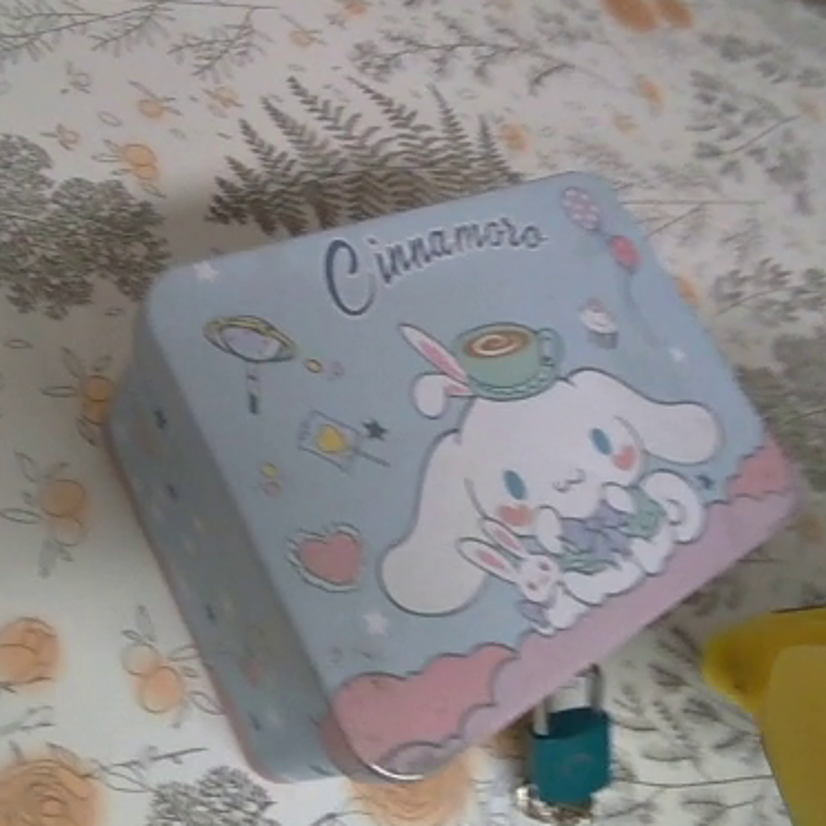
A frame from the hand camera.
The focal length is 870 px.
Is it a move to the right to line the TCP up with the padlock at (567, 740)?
Yes.
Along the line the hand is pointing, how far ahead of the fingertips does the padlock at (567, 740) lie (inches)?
4.3
